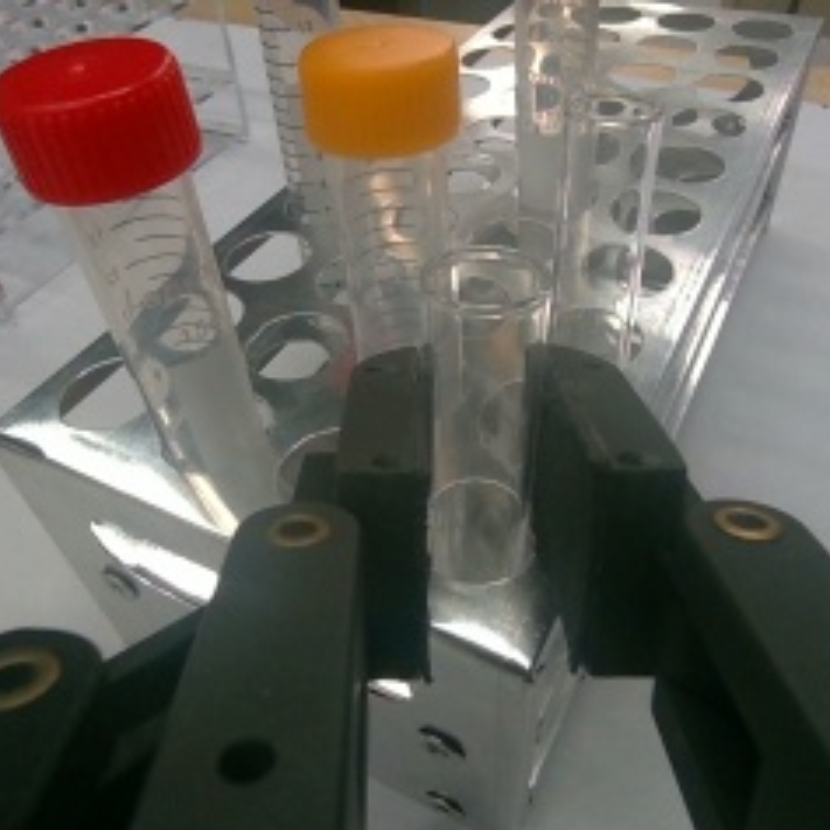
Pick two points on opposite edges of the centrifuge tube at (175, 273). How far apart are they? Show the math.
True size ≈ 6.5 cm
Edge pixels: (62, 47), (275, 473)
Apparent size = √((275 - 62)² + (473 - 47)²) = 476 px
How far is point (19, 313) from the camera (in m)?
0.28
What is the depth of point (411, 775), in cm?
14.4
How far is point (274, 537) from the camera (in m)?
0.07
